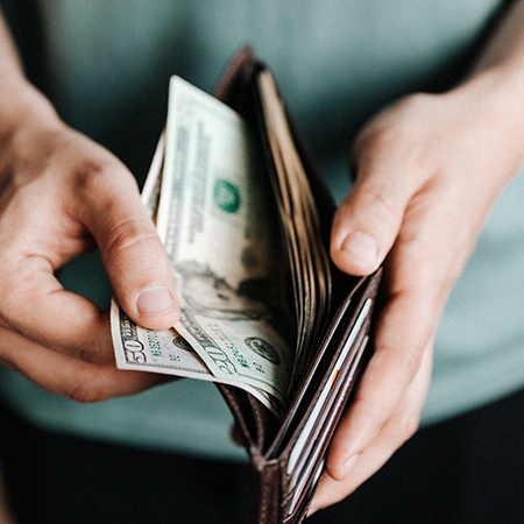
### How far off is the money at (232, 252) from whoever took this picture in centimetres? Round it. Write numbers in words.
forty-nine centimetres

